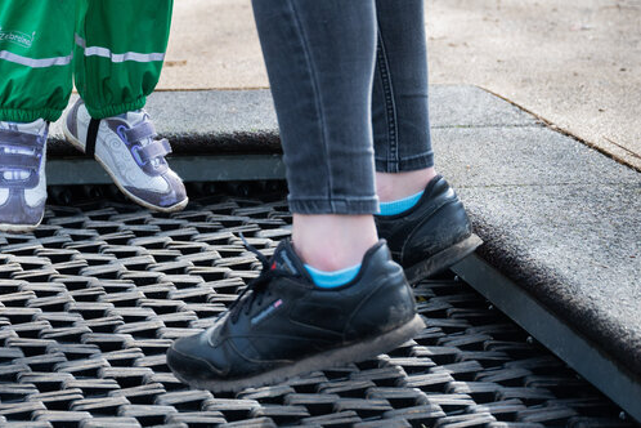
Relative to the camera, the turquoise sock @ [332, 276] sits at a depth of 1.4 m.
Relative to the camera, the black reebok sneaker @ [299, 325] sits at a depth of 1.4 m.
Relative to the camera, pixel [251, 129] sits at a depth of 2.0 m.
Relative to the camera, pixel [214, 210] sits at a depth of 1.9 m.
